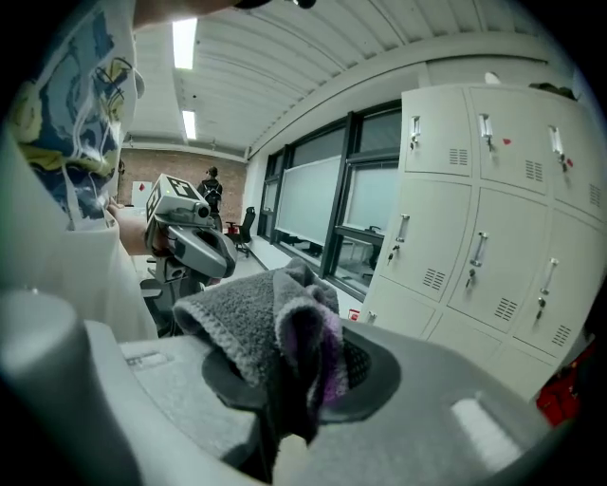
Distance from camera to the spot at pixel (371,229): does it exceed 90 centimeters?
A) No
B) Yes
B
At what distance from the camera does the spot at pixel (303,250) appear?
A) 405 centimeters
B) 253 centimeters
C) 159 centimeters
B
Is the spot at pixel (330,206) less than 300 centimeters from the camera?
A) Yes
B) No
A
Range to the spot at pixel (391,144)?
A) 46 centimeters
B) 73 centimeters
C) 29 centimeters
D) 117 centimeters
D
Checking: how far is the spot at pixel (308,120) from my camera right now?
A) 116 centimeters
B) 175 centimeters
B
Estimate how far from the lens the spot at pixel (418,250) is.
A) 21 centimeters
B) 44 centimeters
B
Checking: how far is the spot at pixel (365,225) from my camera right now?
A) 139 centimeters
B) 431 centimeters
C) 245 centimeters
A
Estimate the real-world distance between the spot at pixel (330,206) and the spot at pixel (371,229).
A) 32 centimeters
B) 62 centimeters
B
